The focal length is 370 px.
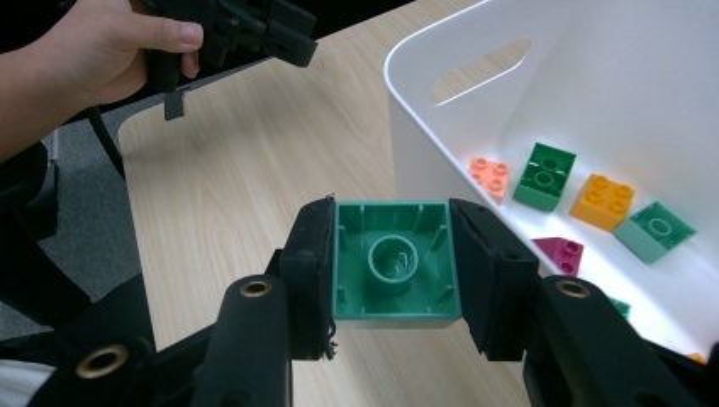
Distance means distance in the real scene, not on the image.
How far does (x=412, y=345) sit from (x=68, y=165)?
146.2 centimetres

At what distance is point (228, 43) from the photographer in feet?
0.871

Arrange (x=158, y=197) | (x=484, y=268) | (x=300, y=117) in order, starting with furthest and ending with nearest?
(x=300, y=117), (x=158, y=197), (x=484, y=268)

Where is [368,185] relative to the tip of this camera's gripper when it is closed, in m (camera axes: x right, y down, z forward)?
(0.000, -0.022, 0.218)

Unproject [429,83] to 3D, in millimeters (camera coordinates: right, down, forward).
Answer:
(44, -75, 231)

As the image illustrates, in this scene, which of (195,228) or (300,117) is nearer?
(195,228)

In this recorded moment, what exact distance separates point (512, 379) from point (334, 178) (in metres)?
0.209

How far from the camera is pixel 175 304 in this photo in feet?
0.947

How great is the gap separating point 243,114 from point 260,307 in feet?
1.216

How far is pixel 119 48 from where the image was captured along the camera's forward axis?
25.8 cm

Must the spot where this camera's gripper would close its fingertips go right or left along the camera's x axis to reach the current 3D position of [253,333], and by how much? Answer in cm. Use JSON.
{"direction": "left", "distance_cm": 2.5}

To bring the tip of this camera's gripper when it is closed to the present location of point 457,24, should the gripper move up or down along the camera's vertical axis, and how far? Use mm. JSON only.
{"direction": "up", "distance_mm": 108}

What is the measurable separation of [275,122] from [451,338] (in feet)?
0.882

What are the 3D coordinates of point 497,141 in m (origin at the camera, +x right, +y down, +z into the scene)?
(0.121, -0.054, 0.321)

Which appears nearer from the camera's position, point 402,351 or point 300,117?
point 402,351

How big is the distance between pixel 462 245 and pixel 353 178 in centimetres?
25.0

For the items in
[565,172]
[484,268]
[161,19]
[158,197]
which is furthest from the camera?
[158,197]

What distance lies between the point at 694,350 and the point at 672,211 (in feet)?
0.307

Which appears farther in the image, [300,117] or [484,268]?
[300,117]

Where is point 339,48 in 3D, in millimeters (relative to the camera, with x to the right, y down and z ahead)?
(-23, -187, 445)

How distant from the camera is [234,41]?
0.883 ft

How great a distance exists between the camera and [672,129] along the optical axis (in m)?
0.240

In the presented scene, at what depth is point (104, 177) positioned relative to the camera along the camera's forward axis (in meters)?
1.214

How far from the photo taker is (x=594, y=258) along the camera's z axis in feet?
0.881

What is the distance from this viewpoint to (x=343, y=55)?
0.436 metres

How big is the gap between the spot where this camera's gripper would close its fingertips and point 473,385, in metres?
0.179

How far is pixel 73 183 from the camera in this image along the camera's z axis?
1.208 m
